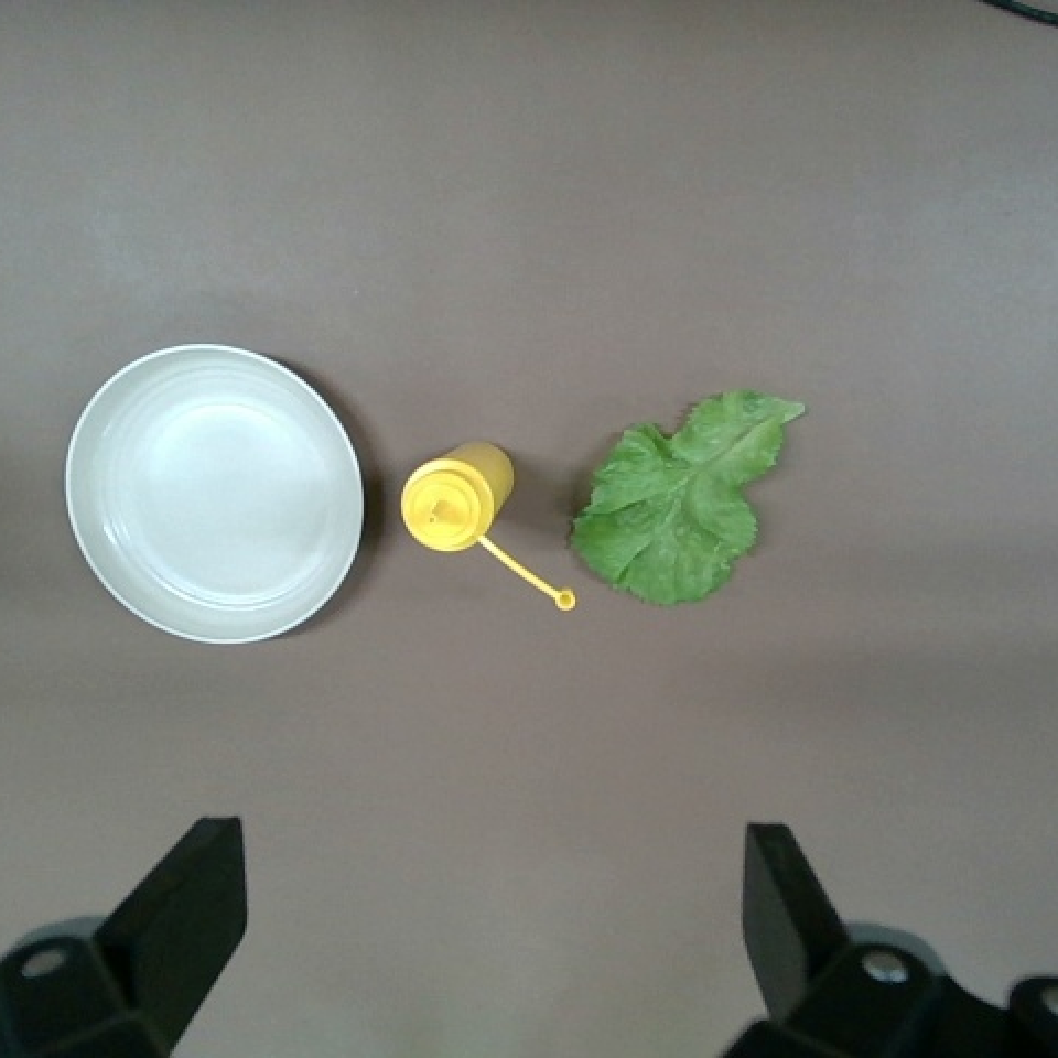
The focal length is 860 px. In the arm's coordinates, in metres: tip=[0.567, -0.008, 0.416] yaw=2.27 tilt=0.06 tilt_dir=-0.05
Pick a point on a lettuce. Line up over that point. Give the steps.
Lettuce: at (682, 501)
Where the gripper would land: (564, 519)
Offset right in the picture: about 0.078 m
Offset up in the picture: about 0.012 m
Picture right, in the arm's axes = (cos(yaw), sin(yaw)) = (cos(2.27), sin(2.27)) = (-0.644, 0.765)
Picture up, in the arm's axes = (-sin(yaw), cos(yaw)) = (-0.765, -0.644)
Move = offset right * picture right + offset up * picture up = 0.078 * (-0.644, 0.765) + 0.012 * (-0.765, -0.644) = (-0.059, 0.052) m
Goal = tip + move = (0.567, -0.008) + (-0.059, 0.052) = (0.508, 0.044) m
Distance to move = sqrt((-0.059)^2 + 0.052^2) = 0.079 m
Lined up before the move (within 0.02 m)? 0.079 >= 0.02, so no
